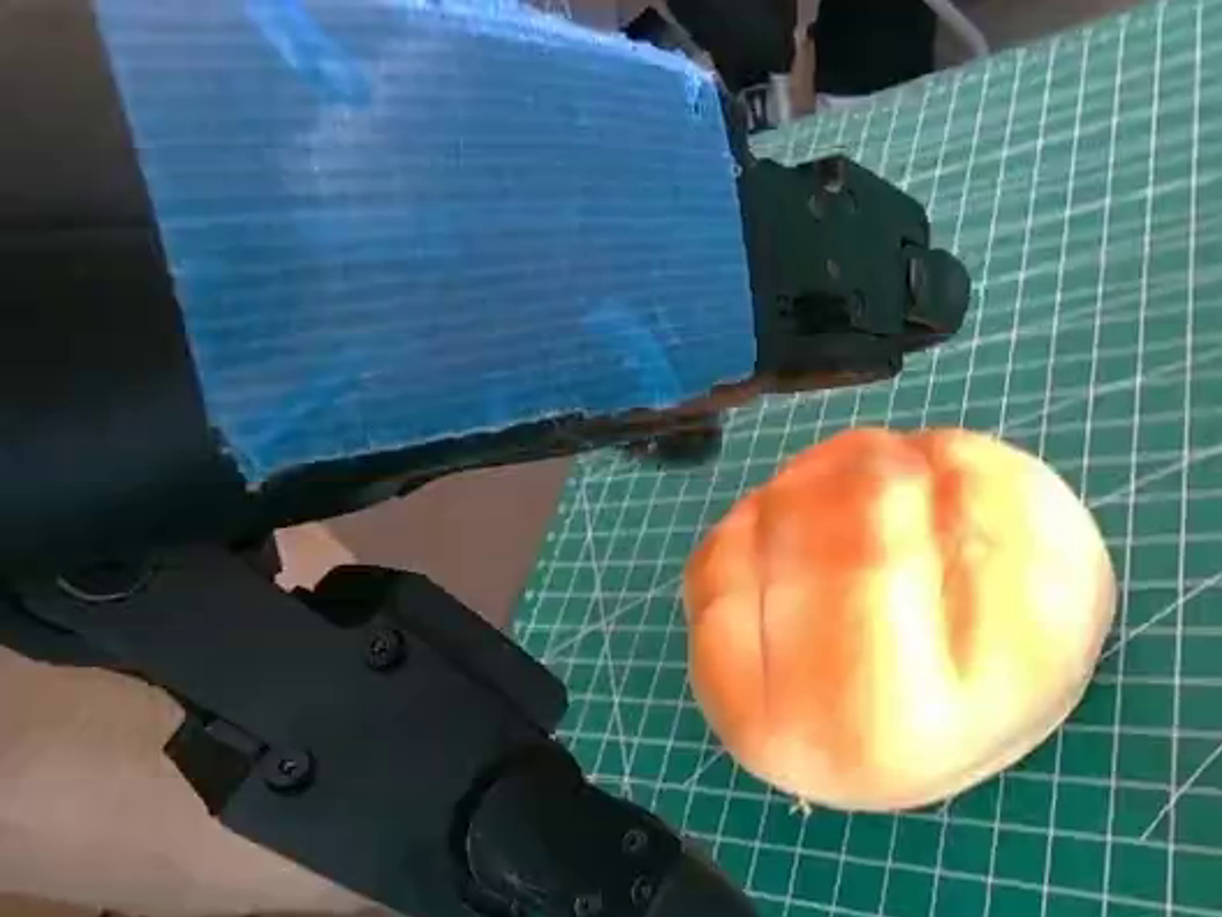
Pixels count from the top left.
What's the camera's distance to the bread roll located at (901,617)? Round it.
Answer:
14 cm
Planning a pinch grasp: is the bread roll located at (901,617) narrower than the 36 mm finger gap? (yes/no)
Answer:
No
